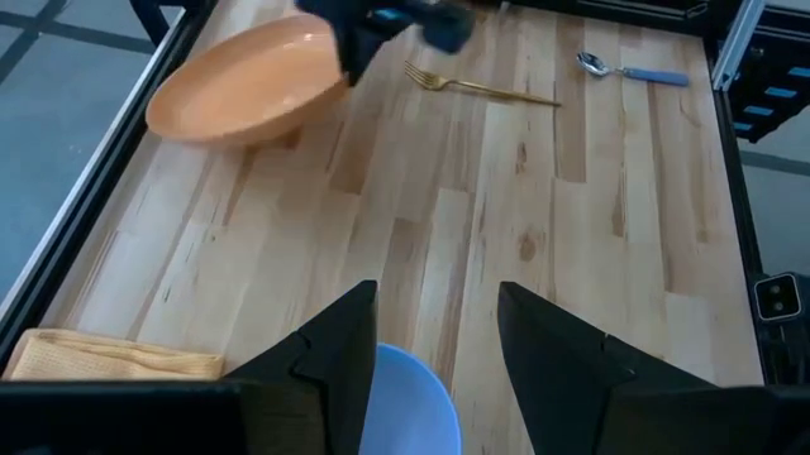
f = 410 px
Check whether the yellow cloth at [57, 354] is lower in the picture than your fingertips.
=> Yes.
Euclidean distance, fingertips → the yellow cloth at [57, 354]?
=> The yellow cloth at [57, 354] is 16.8 inches away.
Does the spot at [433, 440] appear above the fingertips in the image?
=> No.
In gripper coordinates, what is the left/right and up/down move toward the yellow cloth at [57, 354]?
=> The gripper should go 13.0 inches to the left and 6.9 inches down.
